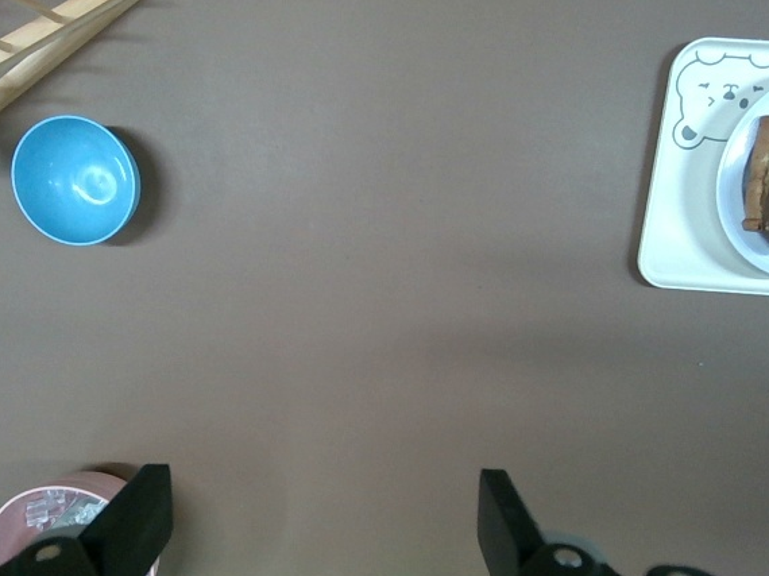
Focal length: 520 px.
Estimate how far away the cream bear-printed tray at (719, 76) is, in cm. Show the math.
True size ≈ 27.4 cm
Opposite edges: (712, 38), (712, 290)
Size in the image = 290 - 38 = 252 px
Depth = focal length * true size / size in the image = 520 * 27.4 / 252 = 56.5 cm
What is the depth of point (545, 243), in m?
0.600
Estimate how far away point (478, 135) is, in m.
0.579
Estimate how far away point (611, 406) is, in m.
0.634
